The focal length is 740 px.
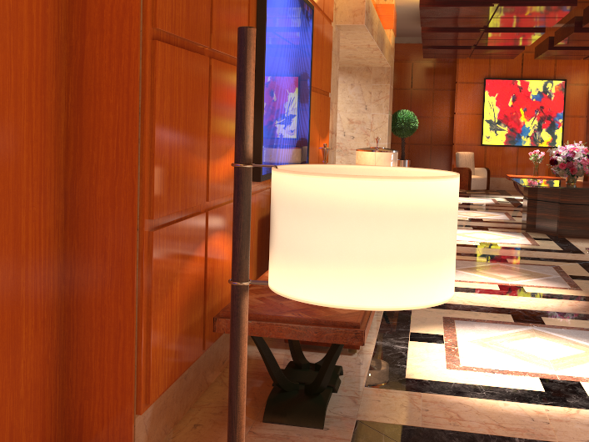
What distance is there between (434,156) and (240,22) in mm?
17892

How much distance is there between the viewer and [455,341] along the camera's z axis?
17.6ft

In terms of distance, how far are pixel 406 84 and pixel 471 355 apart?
17296 mm

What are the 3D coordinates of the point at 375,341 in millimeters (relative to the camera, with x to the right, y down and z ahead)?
(569, 848, 5297)

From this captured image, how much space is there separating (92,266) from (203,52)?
4.19ft

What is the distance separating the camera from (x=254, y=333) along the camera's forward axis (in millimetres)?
3524

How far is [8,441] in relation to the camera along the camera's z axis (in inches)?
110

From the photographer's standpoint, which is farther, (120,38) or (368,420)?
(368,420)

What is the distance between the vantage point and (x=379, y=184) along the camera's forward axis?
1.05 m

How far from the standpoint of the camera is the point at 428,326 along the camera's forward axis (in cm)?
575

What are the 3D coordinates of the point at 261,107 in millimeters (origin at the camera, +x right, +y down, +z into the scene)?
(-216, -739, 4758)

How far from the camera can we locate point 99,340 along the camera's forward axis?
3129 millimetres

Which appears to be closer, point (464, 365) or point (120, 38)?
point (120, 38)

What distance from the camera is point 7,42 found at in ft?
8.47

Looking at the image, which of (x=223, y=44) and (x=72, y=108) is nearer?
(x=72, y=108)

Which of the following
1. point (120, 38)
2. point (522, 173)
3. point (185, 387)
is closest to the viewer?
point (120, 38)

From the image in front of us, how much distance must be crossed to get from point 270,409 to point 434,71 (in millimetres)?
18780

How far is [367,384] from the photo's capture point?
174 inches

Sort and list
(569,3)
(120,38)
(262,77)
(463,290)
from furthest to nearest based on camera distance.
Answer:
1. (569,3)
2. (463,290)
3. (262,77)
4. (120,38)

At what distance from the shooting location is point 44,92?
2.86m

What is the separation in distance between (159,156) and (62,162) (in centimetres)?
40

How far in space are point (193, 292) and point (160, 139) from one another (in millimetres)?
926

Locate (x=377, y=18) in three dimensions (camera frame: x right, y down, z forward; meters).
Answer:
(1.23, -2.98, 10.79)
